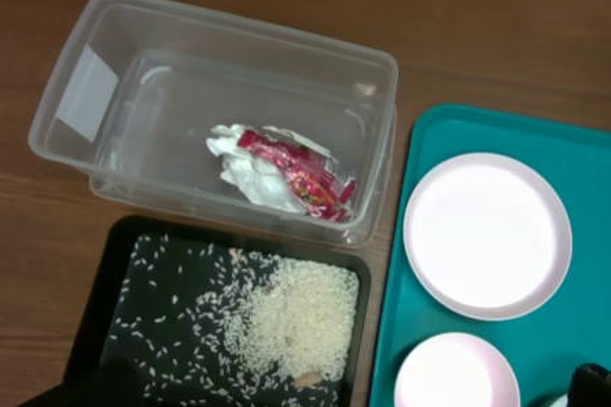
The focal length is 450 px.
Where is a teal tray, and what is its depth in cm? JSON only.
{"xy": [573, 333], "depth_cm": 48.5}
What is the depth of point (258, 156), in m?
0.452
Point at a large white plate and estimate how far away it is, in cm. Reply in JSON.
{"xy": [488, 233], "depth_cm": 50.0}
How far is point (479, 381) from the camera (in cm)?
45.3
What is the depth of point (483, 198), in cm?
50.8
